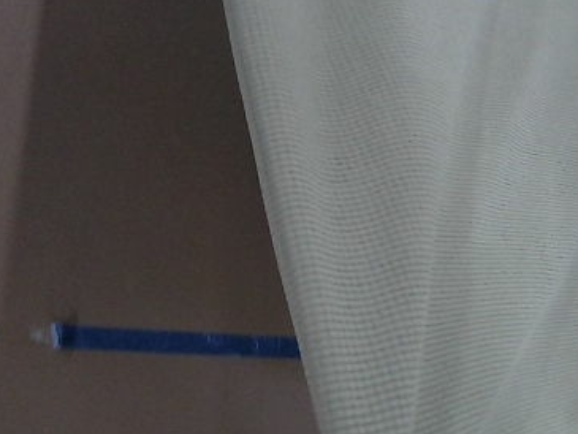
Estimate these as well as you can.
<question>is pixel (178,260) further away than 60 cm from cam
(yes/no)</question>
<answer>No</answer>
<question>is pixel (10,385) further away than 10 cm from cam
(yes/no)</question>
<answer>Yes</answer>
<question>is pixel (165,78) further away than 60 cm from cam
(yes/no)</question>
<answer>No</answer>
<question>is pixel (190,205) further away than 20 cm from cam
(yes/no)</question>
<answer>Yes</answer>
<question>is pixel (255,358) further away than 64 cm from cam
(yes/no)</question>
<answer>No</answer>
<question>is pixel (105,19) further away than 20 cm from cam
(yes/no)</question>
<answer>Yes</answer>
